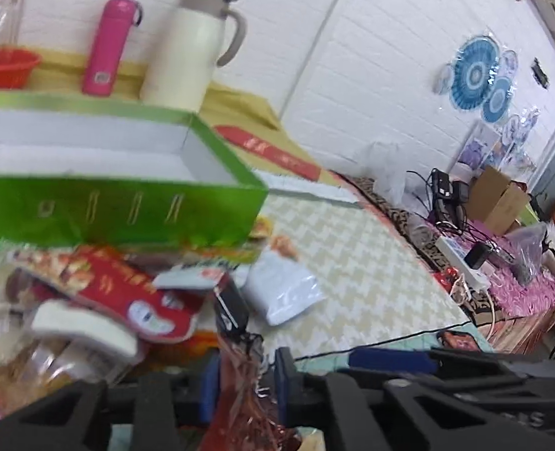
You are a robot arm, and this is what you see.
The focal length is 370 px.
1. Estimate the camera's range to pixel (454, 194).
About 123.7cm
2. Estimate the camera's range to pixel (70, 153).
About 39.9cm
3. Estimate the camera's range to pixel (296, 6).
About 77.8cm
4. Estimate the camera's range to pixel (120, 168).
About 41.7cm
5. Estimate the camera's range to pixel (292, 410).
About 9.0cm
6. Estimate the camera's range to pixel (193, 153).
About 48.4cm
